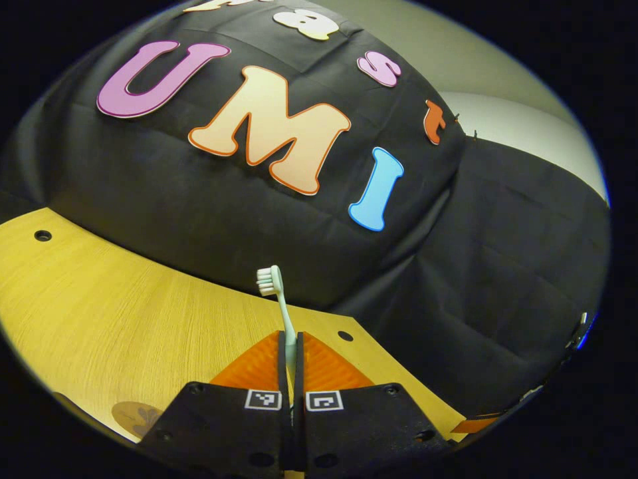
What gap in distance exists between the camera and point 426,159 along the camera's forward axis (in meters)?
0.718

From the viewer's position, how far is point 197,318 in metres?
0.322

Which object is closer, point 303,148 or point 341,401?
point 341,401

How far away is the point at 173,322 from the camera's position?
0.900 feet

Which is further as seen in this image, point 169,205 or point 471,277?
point 471,277

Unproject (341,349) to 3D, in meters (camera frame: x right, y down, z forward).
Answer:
(0.061, 0.289, 0.436)

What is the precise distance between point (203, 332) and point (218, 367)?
8.5cm

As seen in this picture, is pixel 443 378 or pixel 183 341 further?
pixel 443 378

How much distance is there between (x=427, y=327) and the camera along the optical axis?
668mm

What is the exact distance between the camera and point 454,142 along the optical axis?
0.795 meters

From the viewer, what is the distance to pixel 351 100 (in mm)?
493

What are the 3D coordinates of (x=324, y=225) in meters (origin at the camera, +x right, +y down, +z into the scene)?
(0.016, -0.045, 0.583)

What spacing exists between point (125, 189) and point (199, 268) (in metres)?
0.296

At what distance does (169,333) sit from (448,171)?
1142 mm

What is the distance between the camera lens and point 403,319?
30.26 inches

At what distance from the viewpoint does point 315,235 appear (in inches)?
22.89

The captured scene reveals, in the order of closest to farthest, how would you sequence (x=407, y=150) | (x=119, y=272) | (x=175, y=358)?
(x=175, y=358), (x=119, y=272), (x=407, y=150)

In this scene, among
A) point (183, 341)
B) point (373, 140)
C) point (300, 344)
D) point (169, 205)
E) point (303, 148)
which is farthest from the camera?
point (373, 140)

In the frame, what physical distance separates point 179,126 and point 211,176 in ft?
0.524

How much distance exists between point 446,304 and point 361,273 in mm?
357

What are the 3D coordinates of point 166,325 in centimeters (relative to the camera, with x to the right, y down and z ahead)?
(-24.6, 16.1, 25.6)

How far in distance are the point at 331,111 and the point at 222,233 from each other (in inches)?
18.16

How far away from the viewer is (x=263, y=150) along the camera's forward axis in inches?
17.20
